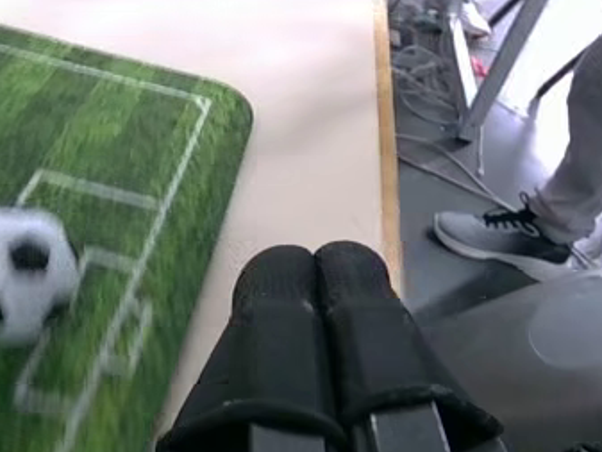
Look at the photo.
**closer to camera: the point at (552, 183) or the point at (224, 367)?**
The point at (224, 367).

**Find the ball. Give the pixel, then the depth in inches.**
(11, 272), 4.6 inches

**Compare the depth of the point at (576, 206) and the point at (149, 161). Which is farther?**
The point at (576, 206).

